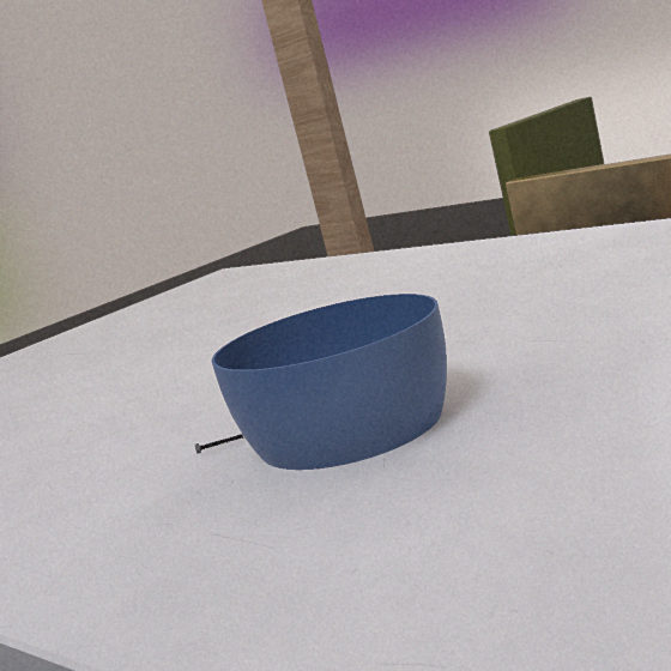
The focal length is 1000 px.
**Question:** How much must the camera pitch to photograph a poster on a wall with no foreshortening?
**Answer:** 13°

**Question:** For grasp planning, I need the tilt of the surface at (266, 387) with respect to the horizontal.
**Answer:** 88°

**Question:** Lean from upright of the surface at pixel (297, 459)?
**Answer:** 22°

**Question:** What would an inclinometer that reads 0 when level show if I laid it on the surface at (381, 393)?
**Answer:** 82°

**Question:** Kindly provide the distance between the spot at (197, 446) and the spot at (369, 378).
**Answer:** 13 centimetres

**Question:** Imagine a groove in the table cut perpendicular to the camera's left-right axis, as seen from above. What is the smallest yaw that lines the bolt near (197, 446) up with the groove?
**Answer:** 86°

